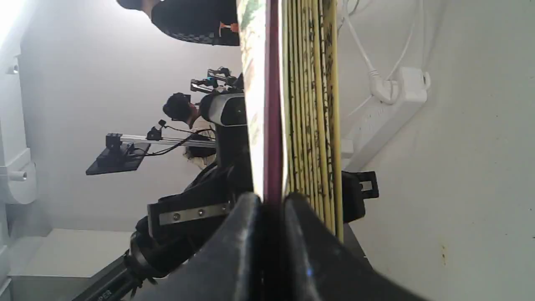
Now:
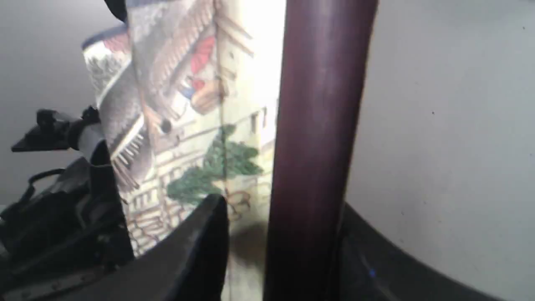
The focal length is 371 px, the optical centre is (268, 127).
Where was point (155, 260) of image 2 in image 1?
on the gripper
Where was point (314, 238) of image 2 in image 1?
moved
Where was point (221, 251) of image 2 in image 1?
on the gripper
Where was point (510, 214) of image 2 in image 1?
out of view
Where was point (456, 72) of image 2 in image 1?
out of view
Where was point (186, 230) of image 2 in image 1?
on the gripper
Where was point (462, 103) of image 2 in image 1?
out of view
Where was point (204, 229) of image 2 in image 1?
on the gripper
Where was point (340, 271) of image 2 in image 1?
on the gripper
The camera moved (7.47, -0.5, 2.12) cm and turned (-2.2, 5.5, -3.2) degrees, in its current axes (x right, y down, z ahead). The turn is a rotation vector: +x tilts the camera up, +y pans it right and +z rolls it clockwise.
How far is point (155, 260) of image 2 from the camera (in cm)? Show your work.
In image 1: it moves with the camera, so can't triangulate
Depth ≈ 7.5 cm
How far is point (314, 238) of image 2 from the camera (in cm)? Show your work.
In image 1: it moved, so can't triangulate
Depth ≈ 8.9 cm
